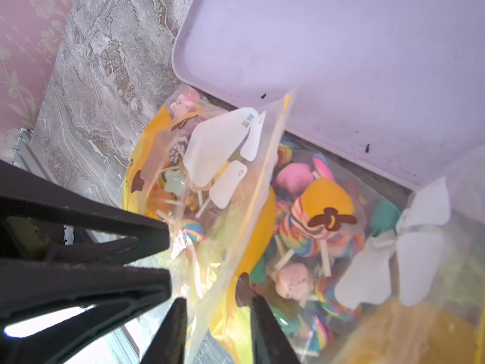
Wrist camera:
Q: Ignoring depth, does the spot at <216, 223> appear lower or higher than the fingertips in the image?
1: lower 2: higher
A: 2
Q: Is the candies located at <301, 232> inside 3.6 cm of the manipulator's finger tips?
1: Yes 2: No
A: 2
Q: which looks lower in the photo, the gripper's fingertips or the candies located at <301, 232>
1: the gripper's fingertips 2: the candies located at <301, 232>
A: 1
